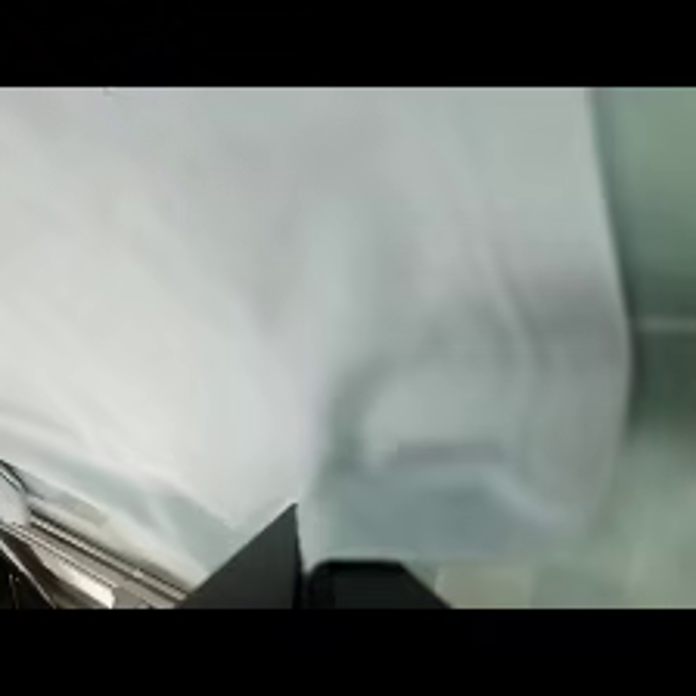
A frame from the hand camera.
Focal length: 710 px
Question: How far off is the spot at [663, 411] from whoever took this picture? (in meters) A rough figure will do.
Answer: 0.14 m

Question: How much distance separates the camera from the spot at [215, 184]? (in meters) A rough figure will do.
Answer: 0.17 m

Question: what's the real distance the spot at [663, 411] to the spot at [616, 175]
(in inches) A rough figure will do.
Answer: 2 in

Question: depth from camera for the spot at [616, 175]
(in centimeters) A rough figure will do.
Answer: 11 cm

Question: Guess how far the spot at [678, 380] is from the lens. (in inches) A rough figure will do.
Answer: 5 in

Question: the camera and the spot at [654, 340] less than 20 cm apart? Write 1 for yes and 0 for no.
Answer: 1

